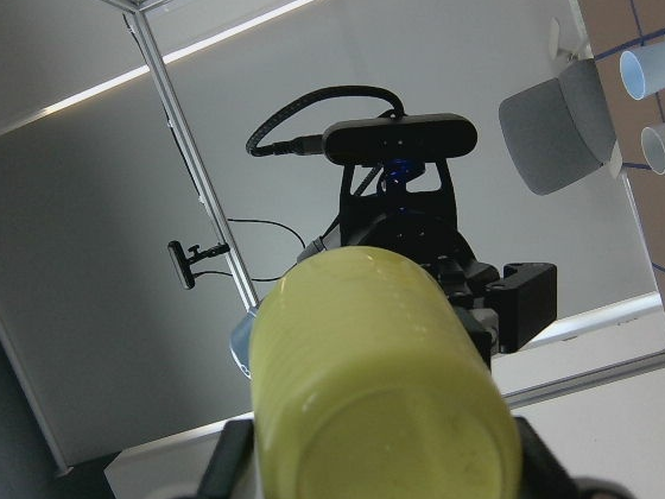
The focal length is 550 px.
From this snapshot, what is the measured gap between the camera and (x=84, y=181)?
2688mm

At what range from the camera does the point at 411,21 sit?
7.643 feet

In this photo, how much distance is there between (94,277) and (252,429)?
2.901 metres

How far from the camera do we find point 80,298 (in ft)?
9.298

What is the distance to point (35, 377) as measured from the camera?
2.972m

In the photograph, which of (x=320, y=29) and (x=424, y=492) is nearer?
(x=424, y=492)

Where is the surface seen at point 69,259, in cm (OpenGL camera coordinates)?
(-133.0, -5.1, -279.4)

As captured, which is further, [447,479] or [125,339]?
[125,339]

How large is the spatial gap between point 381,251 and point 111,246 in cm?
279.0

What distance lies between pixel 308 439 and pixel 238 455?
0.78 inches

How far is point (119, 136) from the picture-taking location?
2.612 m

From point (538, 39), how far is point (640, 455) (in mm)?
1831

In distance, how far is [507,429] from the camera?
0.133 m

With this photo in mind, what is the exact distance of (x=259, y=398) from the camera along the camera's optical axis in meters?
0.146

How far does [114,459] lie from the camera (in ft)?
9.703

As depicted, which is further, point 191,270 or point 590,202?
point 590,202

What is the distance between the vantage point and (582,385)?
1.334 m

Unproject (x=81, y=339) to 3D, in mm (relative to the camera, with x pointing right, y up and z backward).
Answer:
(-1309, -467, -2883)

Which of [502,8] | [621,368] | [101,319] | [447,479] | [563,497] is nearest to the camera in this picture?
[563,497]

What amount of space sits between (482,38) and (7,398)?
287.5cm

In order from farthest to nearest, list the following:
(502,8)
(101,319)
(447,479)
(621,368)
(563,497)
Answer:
(101,319), (502,8), (621,368), (447,479), (563,497)

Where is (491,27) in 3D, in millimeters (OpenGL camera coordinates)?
(659, 922, -2286)

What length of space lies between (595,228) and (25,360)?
115.11 inches
